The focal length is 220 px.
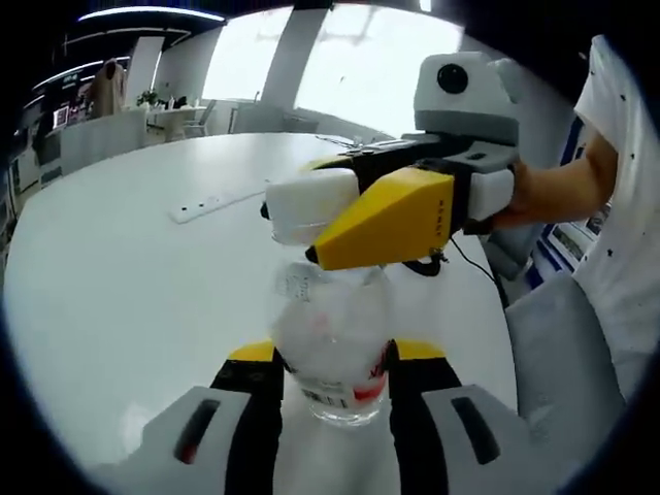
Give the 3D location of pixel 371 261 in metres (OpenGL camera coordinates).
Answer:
(0.010, -0.004, -0.059)

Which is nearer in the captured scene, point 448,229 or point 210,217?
point 448,229

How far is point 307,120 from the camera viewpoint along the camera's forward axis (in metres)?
2.267

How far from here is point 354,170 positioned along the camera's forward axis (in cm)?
10.2

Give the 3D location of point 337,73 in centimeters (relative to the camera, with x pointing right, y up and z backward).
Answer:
(1.9, 210.1, -204.8)

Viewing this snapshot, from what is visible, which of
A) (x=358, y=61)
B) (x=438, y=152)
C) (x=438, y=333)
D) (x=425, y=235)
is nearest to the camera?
(x=425, y=235)

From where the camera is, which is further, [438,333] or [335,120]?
[335,120]

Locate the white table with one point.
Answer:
[134, 278]

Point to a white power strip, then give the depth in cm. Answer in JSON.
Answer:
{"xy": [211, 204], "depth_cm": 34.3}

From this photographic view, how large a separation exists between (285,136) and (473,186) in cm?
126.2

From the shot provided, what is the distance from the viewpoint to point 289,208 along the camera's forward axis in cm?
6.3

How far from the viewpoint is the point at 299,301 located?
0.077 metres

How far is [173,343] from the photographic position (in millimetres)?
143

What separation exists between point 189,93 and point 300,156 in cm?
470.8

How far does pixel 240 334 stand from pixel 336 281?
0.520 feet

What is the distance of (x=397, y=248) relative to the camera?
6.1 centimetres

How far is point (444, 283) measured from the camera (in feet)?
1.171

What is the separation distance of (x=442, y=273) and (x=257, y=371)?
0.391 meters

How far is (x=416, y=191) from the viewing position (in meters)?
0.056

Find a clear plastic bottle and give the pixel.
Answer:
(332, 335)
